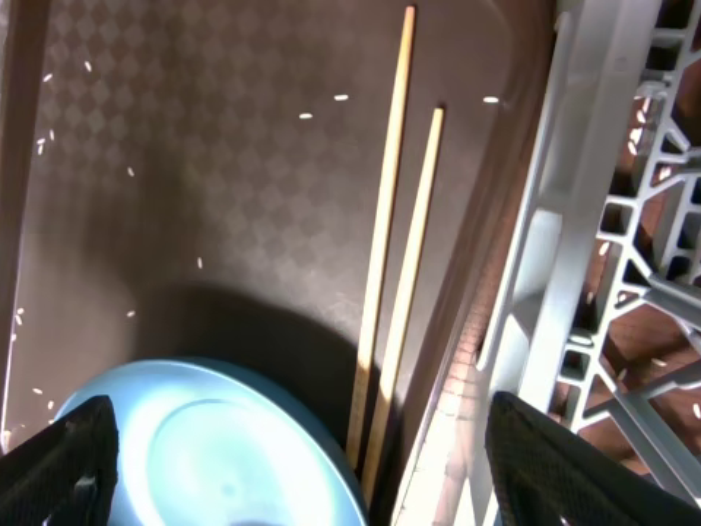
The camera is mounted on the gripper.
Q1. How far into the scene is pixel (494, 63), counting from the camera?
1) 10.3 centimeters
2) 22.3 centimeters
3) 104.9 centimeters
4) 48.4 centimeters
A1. 2)

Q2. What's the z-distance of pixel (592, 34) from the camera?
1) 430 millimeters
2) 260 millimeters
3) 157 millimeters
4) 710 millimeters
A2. 3)

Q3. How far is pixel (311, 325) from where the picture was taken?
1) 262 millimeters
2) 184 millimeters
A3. 1)

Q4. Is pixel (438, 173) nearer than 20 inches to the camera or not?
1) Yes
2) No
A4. 1)

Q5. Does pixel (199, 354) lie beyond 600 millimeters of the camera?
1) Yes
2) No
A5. 2)

